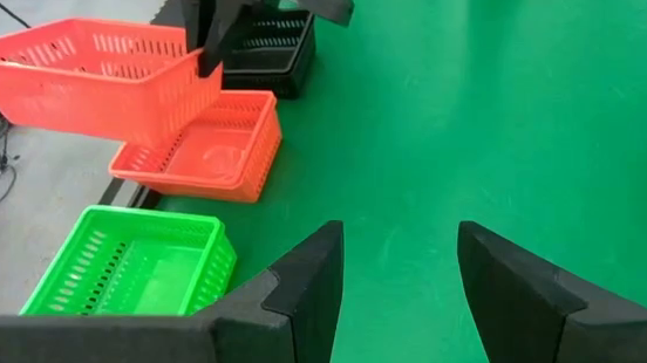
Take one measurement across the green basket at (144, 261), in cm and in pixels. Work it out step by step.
Real span ≈ 15.5 cm
Opposite edges: (54, 260), (236, 260)
Span in the image = 236 − 54 = 182 px
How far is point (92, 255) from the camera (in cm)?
36.0
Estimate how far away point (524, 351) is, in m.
0.07
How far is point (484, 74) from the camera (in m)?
0.43
